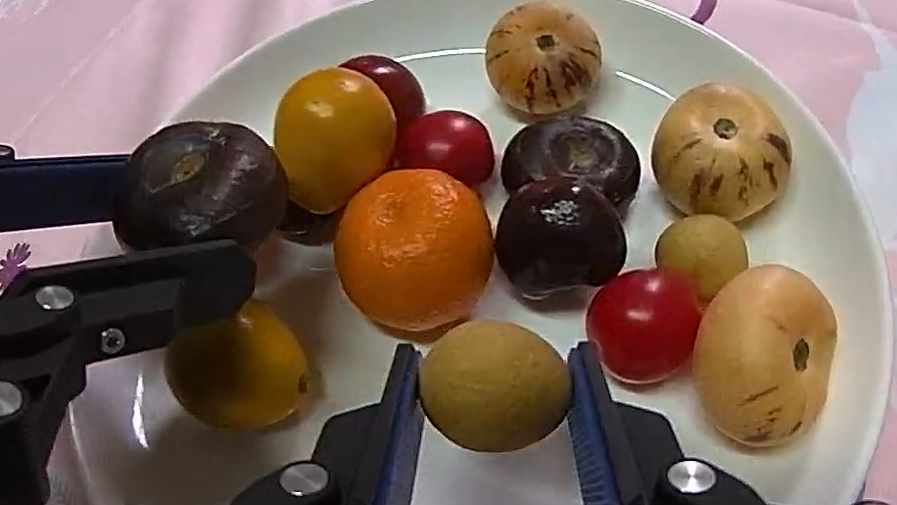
estimated width of the pale yellow fruit at column 493, row 386	2.8 centimetres
the pale yellow fruit at column 493, row 386 range from camera	10.6 centimetres
